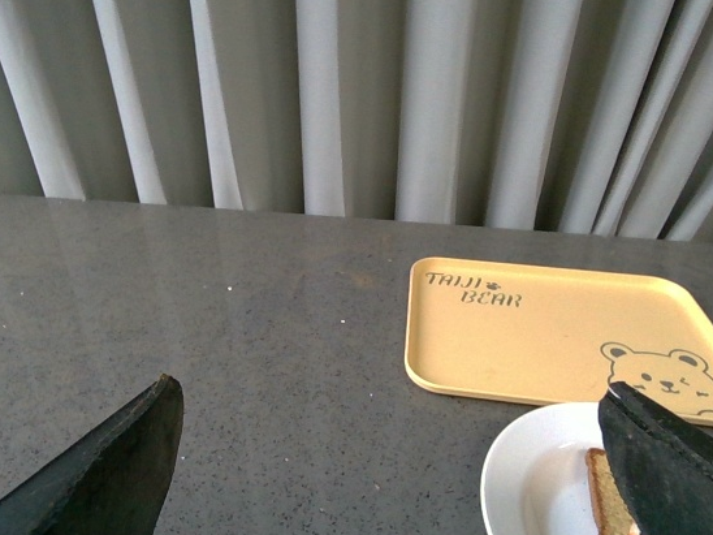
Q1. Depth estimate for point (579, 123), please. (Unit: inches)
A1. 26.2 in.

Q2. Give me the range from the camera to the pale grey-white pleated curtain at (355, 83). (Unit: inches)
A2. 25.7 in.

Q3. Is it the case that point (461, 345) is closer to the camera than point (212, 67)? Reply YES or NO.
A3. YES.

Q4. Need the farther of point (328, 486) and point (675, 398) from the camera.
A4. Point (675, 398).

